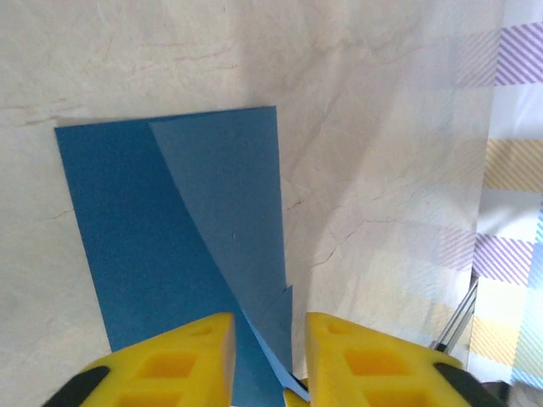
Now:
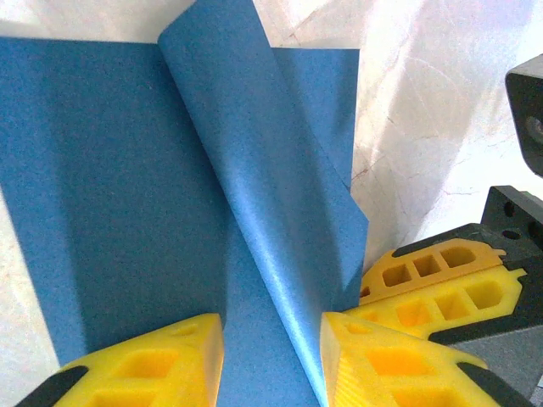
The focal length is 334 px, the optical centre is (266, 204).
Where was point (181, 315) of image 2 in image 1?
moved
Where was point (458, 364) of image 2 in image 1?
on the gripper
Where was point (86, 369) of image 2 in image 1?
on the gripper
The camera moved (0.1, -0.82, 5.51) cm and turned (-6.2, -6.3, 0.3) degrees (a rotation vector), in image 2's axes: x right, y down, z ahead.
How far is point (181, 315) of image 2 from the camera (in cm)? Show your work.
Match in image 1: it moved, so can't triangulate
Depth ≈ 8.4 cm
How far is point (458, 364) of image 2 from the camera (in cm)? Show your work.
Match in image 1: it moves with the camera, so can't triangulate
Depth ≈ 6.3 cm
